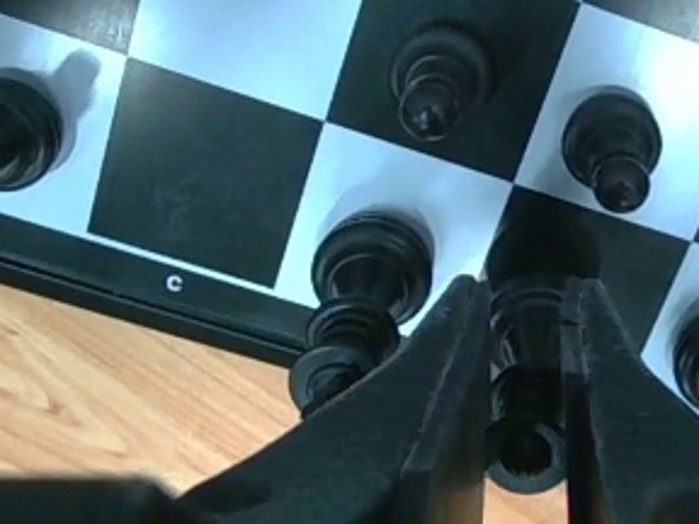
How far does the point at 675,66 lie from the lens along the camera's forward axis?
0.508 feet

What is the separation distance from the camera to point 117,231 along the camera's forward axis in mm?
182

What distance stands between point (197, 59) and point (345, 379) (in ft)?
0.178

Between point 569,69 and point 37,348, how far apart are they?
116 millimetres

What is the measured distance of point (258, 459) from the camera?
0.088m

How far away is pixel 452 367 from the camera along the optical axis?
0.109 m

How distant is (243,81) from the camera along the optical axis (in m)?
0.167

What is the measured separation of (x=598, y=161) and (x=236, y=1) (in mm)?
60

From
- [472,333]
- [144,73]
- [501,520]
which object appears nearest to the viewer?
[472,333]

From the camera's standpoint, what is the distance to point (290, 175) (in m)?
0.173

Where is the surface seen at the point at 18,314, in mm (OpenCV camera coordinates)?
(-60, 9, 212)

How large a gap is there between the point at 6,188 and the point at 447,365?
92 mm

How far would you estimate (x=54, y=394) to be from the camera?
21.9 cm

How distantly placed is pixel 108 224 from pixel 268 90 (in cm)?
3.6

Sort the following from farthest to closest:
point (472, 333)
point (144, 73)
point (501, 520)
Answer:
point (501, 520), point (144, 73), point (472, 333)

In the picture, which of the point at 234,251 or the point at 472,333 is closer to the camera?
the point at 472,333

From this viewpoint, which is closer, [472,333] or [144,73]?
[472,333]

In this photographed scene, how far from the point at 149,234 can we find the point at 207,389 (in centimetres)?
4.4

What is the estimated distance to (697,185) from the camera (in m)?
0.163

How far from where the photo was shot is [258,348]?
0.618 ft

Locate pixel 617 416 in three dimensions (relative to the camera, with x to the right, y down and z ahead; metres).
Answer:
(0.024, 0.014, 0.092)

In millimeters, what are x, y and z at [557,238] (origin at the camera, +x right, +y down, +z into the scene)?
(34, -4, 170)

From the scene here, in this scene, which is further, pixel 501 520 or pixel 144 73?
pixel 501 520
